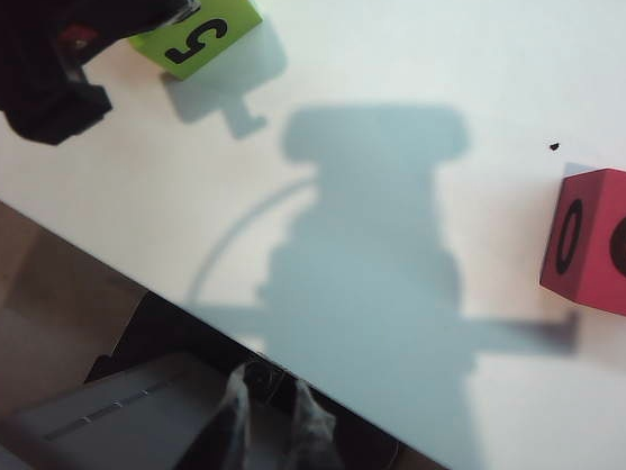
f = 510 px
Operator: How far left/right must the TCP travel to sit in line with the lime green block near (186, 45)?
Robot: 5.6 cm left, approximately.
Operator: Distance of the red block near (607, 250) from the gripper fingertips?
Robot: About 14.4 cm.
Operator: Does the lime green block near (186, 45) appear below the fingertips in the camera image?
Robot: No.
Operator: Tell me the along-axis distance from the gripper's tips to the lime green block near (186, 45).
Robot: 18.0 cm ahead.
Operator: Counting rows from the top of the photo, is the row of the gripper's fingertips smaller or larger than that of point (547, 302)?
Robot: The row number is larger for the gripper's fingertips.
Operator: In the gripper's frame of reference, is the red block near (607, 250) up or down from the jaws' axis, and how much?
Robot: Shift 3.0 cm down.
